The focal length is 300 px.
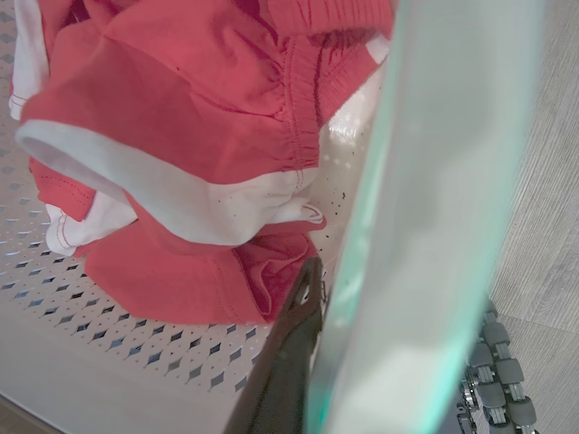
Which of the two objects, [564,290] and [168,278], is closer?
[168,278]

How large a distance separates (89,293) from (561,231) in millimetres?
489

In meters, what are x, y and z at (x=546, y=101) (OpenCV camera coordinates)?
(0.295, -0.134, 0.304)

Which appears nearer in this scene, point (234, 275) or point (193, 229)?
point (193, 229)

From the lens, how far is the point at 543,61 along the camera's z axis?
29.5cm

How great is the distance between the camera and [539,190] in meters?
0.329

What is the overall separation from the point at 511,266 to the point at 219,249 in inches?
15.18

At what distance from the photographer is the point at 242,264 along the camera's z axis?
7.39 inches

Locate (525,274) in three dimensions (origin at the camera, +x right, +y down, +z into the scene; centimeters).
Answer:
(31.2, 7.7, 35.8)

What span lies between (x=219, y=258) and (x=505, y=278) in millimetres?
384

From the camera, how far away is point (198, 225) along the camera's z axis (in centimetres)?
16.0

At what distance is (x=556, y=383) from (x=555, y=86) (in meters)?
0.413

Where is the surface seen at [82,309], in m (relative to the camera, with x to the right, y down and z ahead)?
(-0.134, 0.060, 0.208)

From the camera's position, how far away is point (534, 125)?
0.314 meters

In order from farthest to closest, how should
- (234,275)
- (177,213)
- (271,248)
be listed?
(271,248)
(234,275)
(177,213)

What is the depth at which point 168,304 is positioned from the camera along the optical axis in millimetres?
190

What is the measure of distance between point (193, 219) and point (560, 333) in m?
0.494

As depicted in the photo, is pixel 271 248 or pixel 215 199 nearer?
pixel 215 199

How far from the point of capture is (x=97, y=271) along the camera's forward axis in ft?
0.641

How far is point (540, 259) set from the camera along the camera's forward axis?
34.8 cm

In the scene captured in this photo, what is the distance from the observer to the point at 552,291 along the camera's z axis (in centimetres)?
35.3

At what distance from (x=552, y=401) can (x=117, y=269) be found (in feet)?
1.929

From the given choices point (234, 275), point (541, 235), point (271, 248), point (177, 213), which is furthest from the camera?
point (541, 235)
